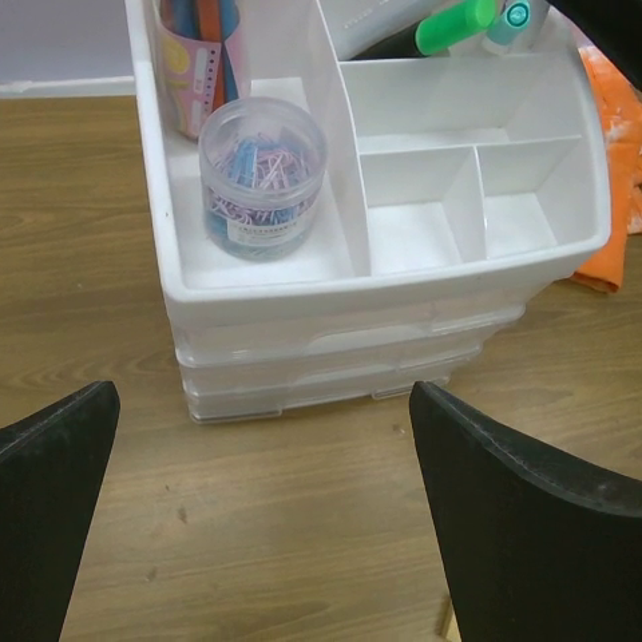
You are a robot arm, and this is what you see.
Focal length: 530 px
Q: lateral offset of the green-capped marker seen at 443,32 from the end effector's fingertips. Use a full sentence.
The left/right gap between the gripper fingers and the green-capped marker seen at 443,32 measures 8.5 cm to the right.

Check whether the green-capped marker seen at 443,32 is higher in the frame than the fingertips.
Yes.

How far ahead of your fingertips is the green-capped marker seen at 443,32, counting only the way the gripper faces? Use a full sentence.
The fingertips would draw level with the green-capped marker seen at 443,32 after a forward move of 19.5 cm.

